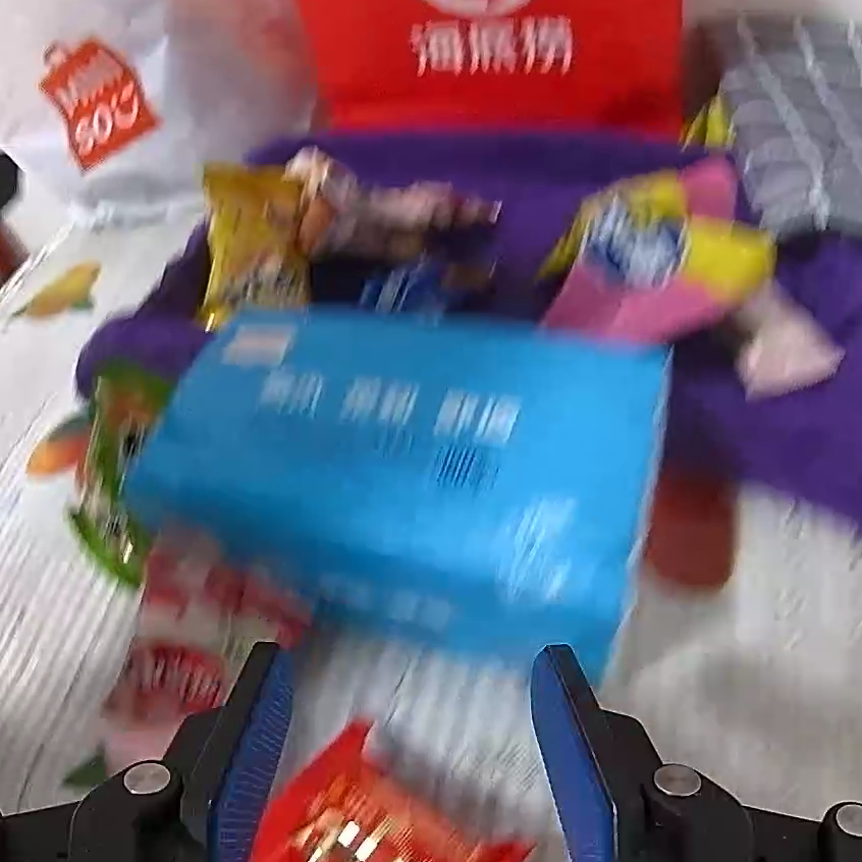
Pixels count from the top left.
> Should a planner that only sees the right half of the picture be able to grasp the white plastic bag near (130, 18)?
no
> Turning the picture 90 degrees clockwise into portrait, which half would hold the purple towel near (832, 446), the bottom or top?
bottom
